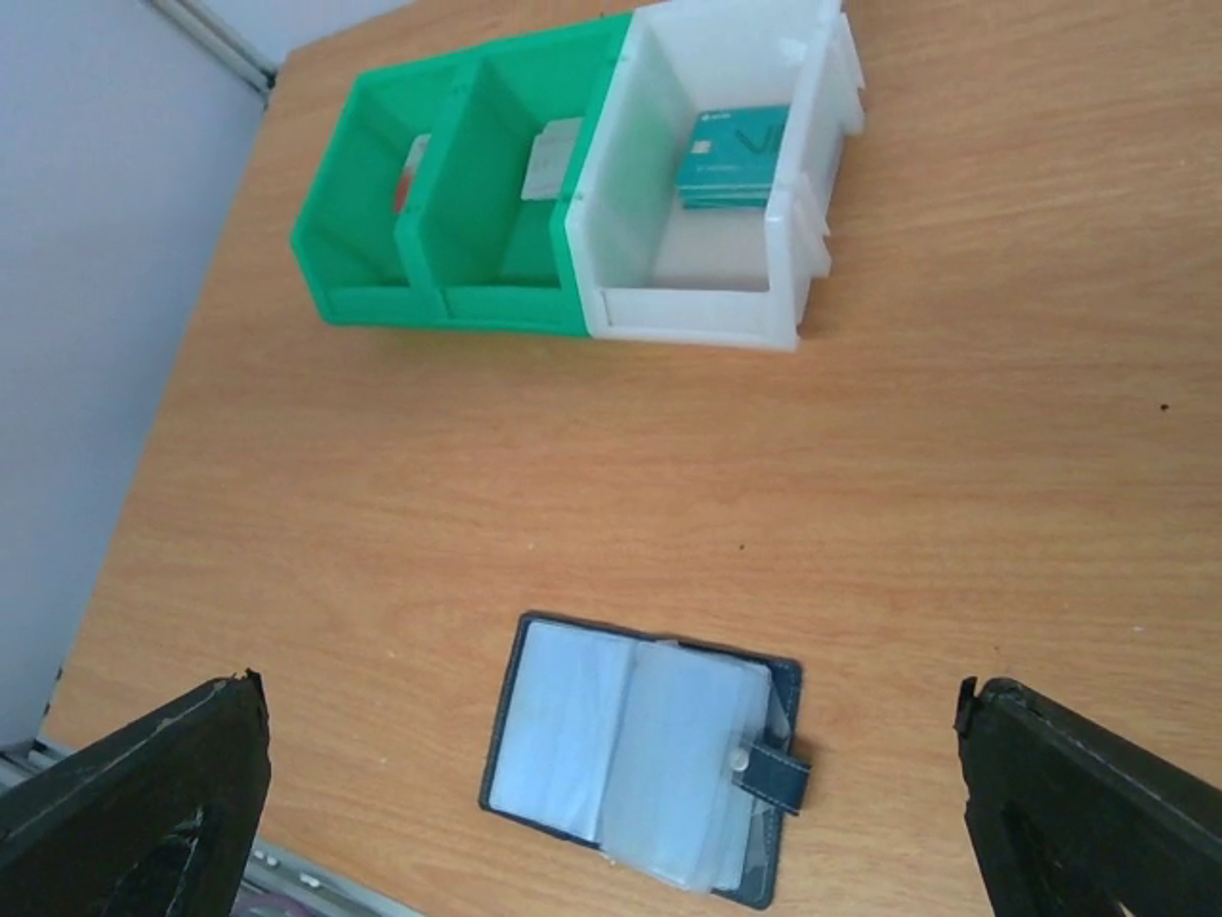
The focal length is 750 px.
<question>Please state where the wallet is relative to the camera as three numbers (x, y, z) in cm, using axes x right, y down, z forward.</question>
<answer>[1.5, 13.8, 34.9]</answer>
